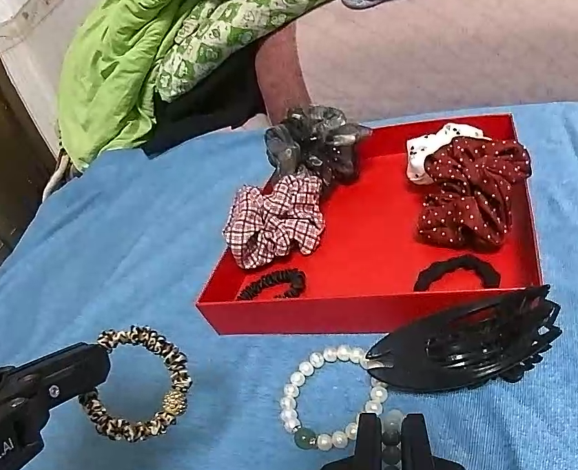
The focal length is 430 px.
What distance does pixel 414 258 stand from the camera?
30.0 centimetres

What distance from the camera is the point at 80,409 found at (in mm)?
317

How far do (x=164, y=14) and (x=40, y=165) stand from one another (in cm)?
72.5

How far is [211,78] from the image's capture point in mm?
688

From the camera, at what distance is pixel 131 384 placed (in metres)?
0.32

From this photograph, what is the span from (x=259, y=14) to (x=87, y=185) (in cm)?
42.3

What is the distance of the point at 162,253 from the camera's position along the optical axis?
0.46 m

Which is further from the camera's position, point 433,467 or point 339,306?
point 339,306

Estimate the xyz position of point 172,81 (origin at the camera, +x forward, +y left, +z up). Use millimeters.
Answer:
(700, 214, 274)

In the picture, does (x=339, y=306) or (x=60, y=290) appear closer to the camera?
(x=339, y=306)

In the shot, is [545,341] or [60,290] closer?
[545,341]

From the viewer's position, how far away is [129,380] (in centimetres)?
32.1

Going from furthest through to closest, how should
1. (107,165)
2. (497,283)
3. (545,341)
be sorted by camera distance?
(107,165) > (497,283) > (545,341)

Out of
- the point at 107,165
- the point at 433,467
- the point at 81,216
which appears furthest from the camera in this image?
the point at 107,165

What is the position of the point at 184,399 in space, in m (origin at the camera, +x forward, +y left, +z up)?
(0.201, 0.056, -0.080)

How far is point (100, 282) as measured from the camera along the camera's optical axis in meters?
0.47

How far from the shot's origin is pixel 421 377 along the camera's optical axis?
0.666 ft

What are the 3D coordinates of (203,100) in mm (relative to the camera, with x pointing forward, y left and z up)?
(719, 158, 239)

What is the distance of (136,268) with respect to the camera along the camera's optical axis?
1.506 ft

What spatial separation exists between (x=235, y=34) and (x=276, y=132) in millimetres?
306

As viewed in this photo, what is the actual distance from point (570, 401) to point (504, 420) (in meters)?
0.04

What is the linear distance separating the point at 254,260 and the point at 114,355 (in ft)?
0.52

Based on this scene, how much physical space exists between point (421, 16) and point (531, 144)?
0.816ft
